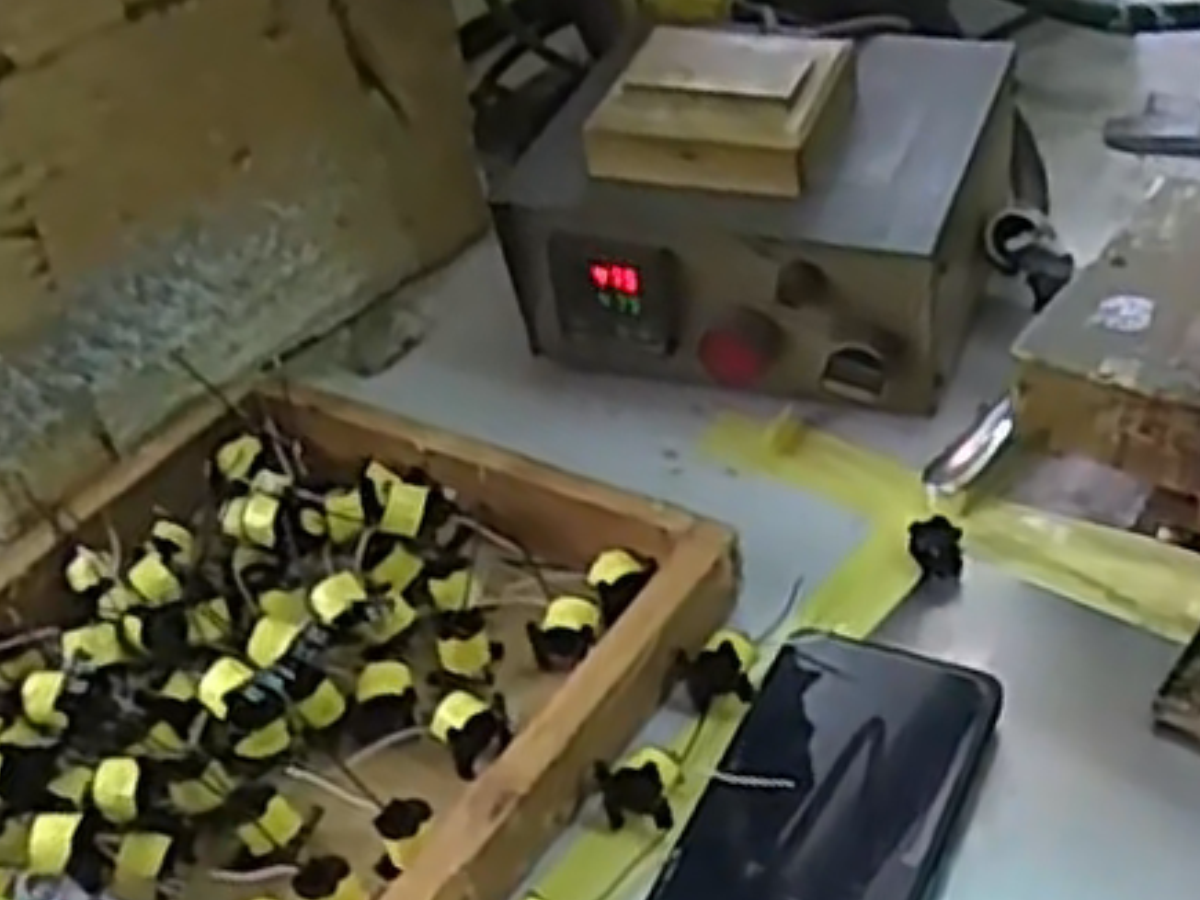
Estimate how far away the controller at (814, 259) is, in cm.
67.5
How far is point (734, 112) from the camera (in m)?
0.616
